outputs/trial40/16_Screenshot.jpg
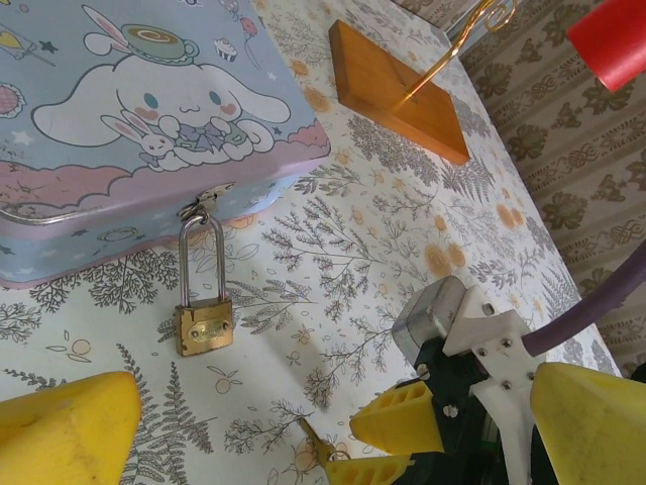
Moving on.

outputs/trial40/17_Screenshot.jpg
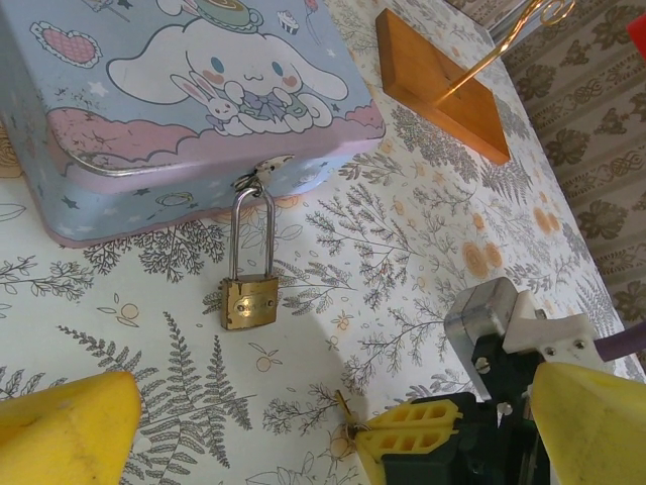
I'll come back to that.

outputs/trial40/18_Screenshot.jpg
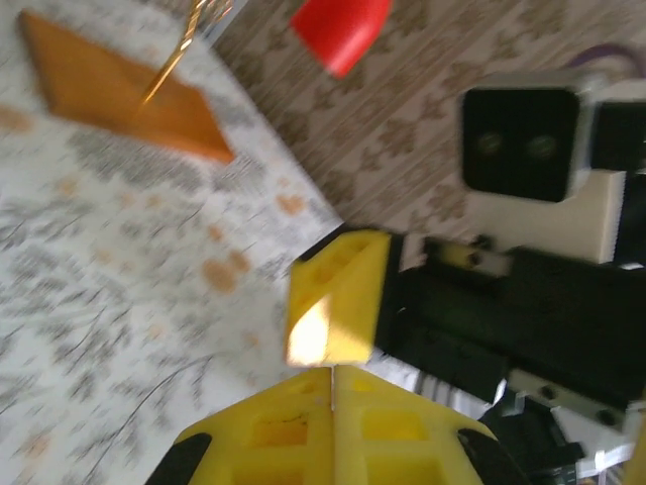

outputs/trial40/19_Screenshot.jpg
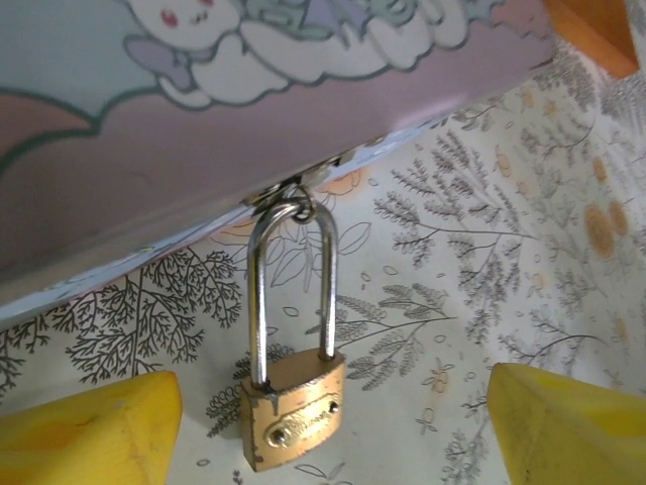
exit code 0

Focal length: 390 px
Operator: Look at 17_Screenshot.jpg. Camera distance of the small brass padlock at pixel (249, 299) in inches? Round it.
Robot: Approx. 8 in.
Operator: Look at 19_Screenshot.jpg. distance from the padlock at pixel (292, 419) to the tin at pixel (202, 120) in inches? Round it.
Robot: Approx. 3 in.
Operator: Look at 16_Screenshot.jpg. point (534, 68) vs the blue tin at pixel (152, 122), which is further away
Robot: Point (534, 68).
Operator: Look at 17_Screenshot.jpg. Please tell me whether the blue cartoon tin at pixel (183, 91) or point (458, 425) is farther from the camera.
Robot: Point (458, 425).
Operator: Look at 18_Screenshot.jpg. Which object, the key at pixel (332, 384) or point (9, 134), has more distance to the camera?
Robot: Point (9, 134).
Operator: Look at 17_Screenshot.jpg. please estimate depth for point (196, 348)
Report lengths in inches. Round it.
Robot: Approx. 8 in.
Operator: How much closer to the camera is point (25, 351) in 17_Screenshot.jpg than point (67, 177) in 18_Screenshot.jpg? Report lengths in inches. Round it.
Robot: 6 in.
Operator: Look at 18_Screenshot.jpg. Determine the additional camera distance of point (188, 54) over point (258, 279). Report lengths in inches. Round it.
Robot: Approx. 8 in.
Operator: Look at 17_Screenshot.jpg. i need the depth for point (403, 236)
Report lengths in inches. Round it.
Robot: Approx. 13 in.
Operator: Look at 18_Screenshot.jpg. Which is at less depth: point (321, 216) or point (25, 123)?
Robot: Point (25, 123).
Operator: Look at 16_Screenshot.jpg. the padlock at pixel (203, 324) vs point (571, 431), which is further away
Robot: The padlock at pixel (203, 324).
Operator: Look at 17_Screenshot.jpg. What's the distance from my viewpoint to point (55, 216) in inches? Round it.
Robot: Approx. 6 in.
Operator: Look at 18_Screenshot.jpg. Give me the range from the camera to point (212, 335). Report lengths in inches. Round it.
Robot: Approx. 13 in.
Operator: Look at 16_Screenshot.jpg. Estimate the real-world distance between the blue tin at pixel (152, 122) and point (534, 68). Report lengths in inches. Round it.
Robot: Approx. 29 in.
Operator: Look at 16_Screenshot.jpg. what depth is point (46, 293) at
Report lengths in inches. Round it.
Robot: Approx. 7 in.
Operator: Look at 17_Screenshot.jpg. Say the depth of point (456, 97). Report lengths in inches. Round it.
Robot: Approx. 19 in.
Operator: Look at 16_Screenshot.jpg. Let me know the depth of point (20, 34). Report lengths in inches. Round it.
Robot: Approx. 6 in.
